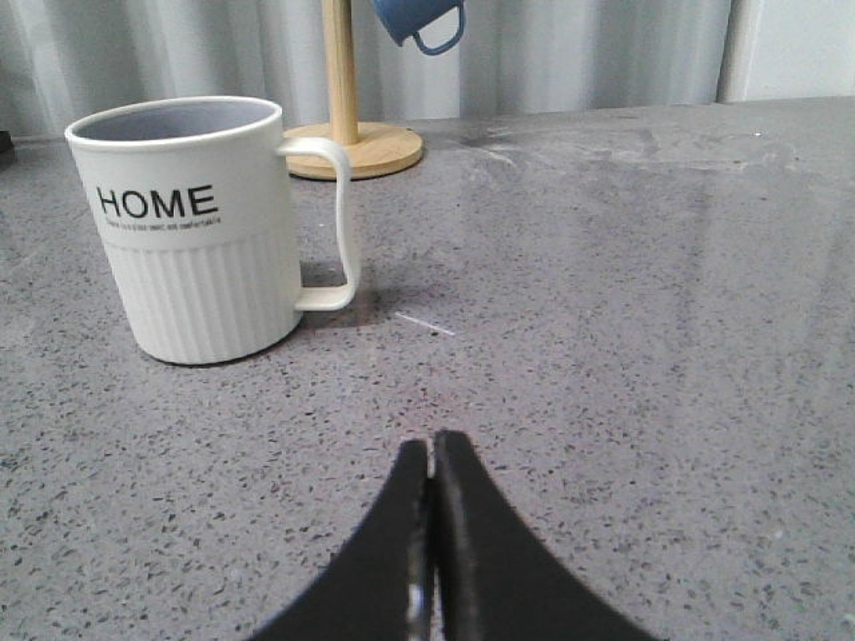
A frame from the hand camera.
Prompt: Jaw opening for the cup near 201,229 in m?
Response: 0.100 meters

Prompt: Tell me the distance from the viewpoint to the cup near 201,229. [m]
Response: 0.244 meters

